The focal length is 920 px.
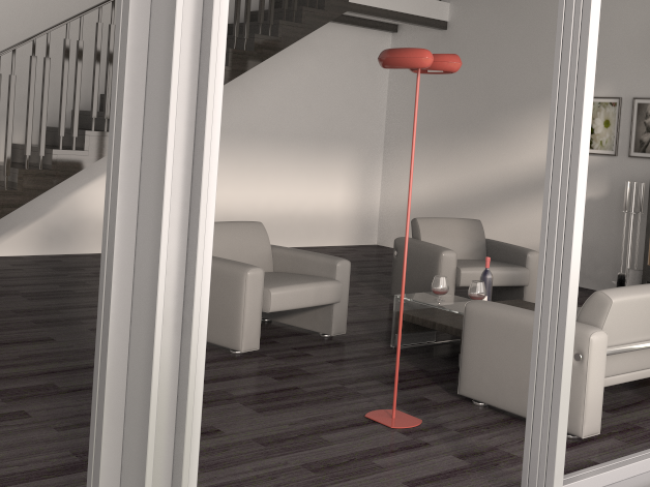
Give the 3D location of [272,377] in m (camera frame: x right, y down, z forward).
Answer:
(-0.28, 0.74, 5.18)

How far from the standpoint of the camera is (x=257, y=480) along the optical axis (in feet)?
12.1

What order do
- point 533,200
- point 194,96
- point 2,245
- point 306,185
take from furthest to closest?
1. point 306,185
2. point 533,200
3. point 2,245
4. point 194,96

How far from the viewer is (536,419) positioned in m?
3.44

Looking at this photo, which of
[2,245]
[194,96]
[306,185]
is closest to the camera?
[194,96]

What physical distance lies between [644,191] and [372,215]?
13.6 ft

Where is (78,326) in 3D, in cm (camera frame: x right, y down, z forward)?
(-159, 53, 618)

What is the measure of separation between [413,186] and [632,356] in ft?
21.6

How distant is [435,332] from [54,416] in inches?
108

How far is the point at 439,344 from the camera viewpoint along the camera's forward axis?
20.4 feet

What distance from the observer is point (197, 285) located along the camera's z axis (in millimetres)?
2309

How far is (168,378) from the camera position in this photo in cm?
236

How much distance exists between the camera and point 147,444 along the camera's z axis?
229cm

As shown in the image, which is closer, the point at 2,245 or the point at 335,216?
the point at 2,245

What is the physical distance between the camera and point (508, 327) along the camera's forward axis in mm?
4608

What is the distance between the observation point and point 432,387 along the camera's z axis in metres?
5.15

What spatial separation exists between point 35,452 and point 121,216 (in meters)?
1.95

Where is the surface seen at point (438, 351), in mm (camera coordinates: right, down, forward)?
(743, 701, 6031)

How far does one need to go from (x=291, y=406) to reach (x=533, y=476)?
153 cm

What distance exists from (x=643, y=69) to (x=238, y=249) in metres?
4.56

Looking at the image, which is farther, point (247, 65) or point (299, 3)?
point (299, 3)

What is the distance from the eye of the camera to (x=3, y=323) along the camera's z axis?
615 centimetres

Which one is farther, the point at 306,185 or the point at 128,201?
the point at 306,185
